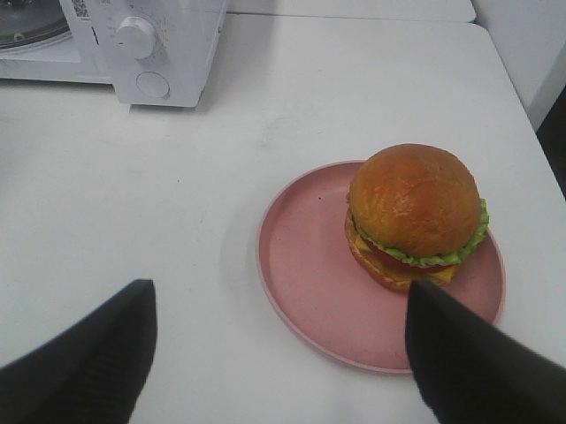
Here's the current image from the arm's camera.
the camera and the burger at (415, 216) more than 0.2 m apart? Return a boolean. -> True
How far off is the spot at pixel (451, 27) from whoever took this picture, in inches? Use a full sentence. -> The distance between the lens and the spot at pixel (451, 27) is 26.3 in.
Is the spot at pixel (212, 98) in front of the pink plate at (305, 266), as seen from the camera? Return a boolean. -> False
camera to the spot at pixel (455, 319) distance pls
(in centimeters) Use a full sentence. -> Relative to the camera, the spot at pixel (455, 319) sits at a depth of 9.6 cm.
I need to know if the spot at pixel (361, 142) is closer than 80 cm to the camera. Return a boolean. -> True
